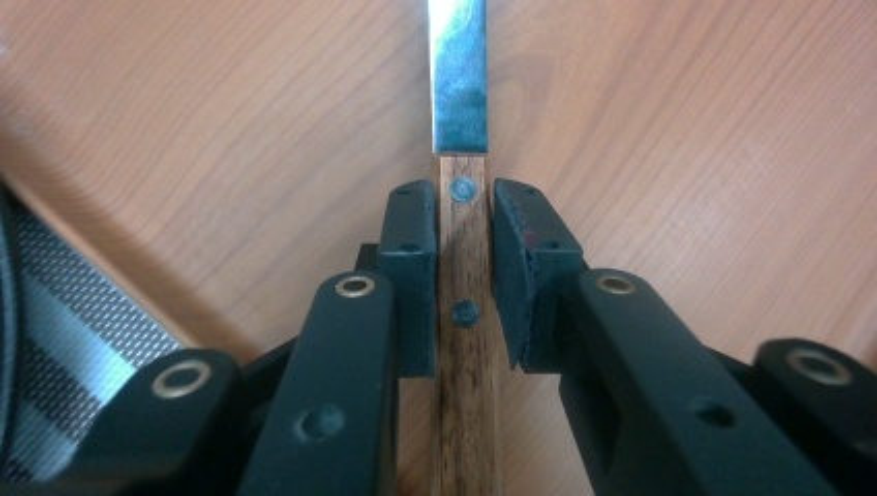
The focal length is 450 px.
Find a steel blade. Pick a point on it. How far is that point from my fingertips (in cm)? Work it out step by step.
Where the fingertips would meet: at (458, 228), depth ≈ 10.8 cm
Steel blade: at (460, 79), depth ≈ 11.5 cm
Ahead = object depth - fingertip depth = 11.5 - 10.8 = 0.7 cm
Right of the fingertips ≈ 0.1 cm
Down from the fingertips ≈ -3.9 cm
Total distance = √(ahead² + right² + down²) = √(0.7² + 0.1² + (-3.9)²) = 4.0 cm
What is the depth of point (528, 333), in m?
0.088
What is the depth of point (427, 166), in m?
0.148
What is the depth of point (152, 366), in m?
0.062
